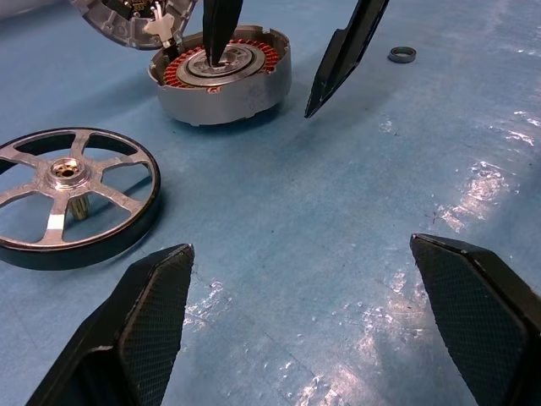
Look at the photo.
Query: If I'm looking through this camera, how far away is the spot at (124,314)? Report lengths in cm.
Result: 6.6 cm
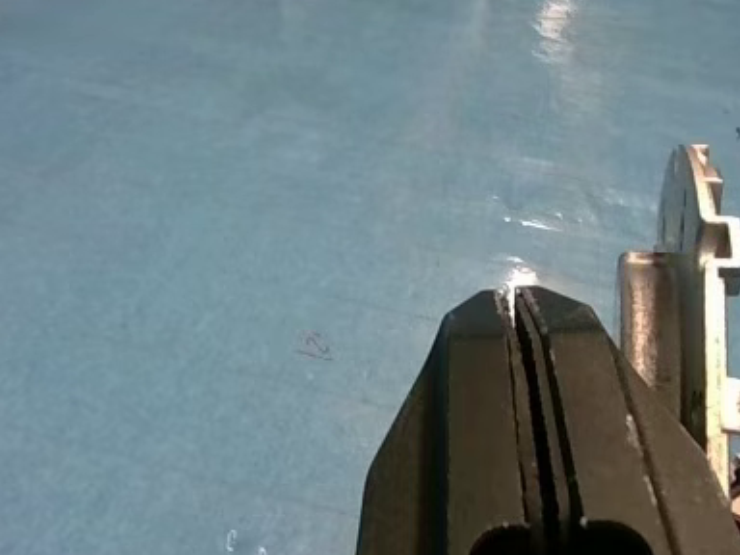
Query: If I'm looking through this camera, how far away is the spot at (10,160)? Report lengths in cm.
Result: 31.4 cm
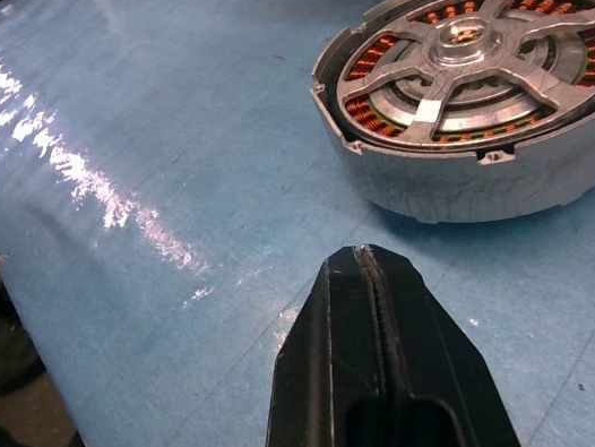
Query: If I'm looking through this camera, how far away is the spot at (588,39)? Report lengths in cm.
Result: 12.3 cm
